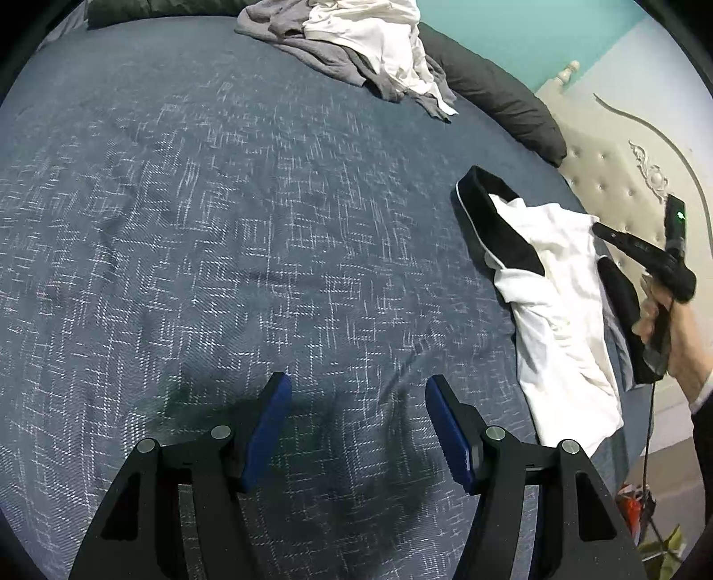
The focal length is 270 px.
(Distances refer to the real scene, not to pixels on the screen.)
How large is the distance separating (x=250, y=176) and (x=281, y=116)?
95mm

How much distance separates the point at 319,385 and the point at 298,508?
0.061 metres

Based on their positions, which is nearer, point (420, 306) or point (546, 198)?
point (420, 306)

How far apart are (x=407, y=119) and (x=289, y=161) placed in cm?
25.1

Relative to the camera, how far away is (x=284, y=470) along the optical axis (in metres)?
0.103

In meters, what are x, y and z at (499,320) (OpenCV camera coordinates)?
(0.126, 0.010, 0.223)

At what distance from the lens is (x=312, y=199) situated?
0.171 metres

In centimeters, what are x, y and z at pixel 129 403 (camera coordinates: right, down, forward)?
(-9.6, 4.0, 8.2)

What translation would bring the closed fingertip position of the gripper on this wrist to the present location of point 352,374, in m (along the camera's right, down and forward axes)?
(-0.003, -0.001, 0.011)

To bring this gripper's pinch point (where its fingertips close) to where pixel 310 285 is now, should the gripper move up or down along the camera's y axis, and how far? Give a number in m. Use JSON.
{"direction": "up", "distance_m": 0.047}

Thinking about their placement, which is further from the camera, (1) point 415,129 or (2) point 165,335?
(1) point 415,129

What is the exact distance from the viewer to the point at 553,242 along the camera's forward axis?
0.246m

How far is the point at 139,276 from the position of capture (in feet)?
0.338

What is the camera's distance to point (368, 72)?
310 millimetres

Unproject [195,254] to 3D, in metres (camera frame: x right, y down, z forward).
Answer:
(-0.083, -0.028, 0.122)

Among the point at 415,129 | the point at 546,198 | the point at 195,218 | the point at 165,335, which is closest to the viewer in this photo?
the point at 165,335

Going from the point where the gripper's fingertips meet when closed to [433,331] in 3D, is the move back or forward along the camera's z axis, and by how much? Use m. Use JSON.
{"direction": "forward", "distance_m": 0.049}

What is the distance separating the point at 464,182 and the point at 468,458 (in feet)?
0.859

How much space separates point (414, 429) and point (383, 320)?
2.63 inches

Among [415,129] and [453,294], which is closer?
[453,294]

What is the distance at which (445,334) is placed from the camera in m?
0.184

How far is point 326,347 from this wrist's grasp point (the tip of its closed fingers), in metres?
0.024

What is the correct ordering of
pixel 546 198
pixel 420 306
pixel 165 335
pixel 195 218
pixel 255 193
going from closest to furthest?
1. pixel 165 335
2. pixel 195 218
3. pixel 255 193
4. pixel 420 306
5. pixel 546 198

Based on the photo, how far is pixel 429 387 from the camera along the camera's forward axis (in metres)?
0.107

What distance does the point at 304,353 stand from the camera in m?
0.134

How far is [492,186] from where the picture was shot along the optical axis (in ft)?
0.868

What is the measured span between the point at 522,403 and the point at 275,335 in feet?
0.674
